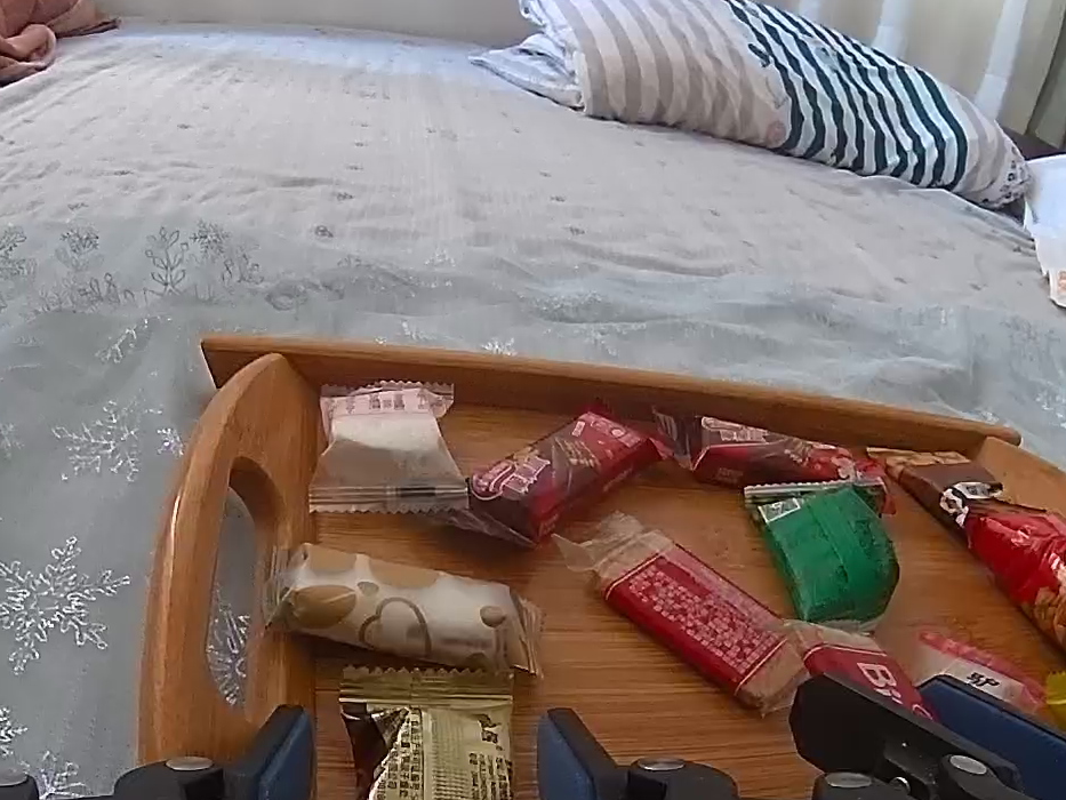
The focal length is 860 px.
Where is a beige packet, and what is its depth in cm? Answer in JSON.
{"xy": [403, 606], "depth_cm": 20.1}
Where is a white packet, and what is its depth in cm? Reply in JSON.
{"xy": [381, 452], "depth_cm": 25.1}
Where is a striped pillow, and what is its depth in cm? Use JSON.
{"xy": [758, 74], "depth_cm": 101.3}
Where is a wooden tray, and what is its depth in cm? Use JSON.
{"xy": [163, 600], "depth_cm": 16.9}
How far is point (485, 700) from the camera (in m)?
0.194
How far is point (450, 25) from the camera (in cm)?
136.2
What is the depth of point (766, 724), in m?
0.208
